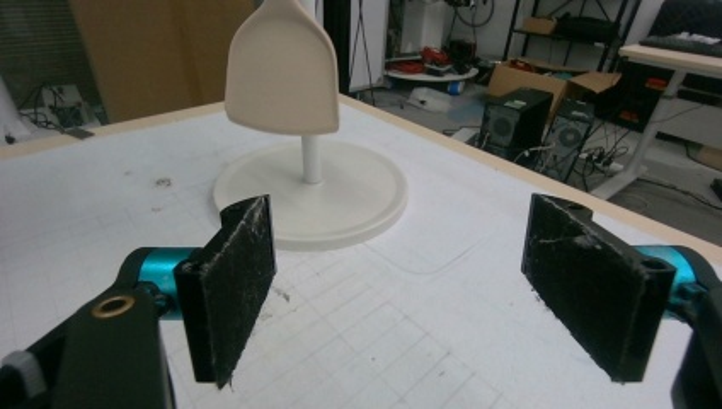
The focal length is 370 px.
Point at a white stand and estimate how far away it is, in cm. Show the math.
Position in the image: (338, 208)
Edge pixels: (213, 193), (406, 193)
Apparent size = 406 - 213 = 193 px
Real size ≈ 20.0 cm
Depth = focal length · real size / apparent size = 370 · 20.0 / 193 = 38.3 cm
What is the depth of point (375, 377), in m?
0.23
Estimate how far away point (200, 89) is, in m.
1.68
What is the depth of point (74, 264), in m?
0.30
